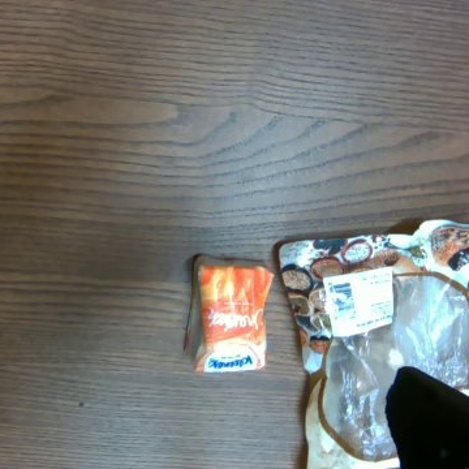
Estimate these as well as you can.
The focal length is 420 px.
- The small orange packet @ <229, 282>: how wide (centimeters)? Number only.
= 5.3
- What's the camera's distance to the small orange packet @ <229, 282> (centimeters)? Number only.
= 27.7
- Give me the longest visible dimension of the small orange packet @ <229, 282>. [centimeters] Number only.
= 7.5
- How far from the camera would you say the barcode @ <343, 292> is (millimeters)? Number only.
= 285
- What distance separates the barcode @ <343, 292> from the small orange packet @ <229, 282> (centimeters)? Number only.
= 7.9
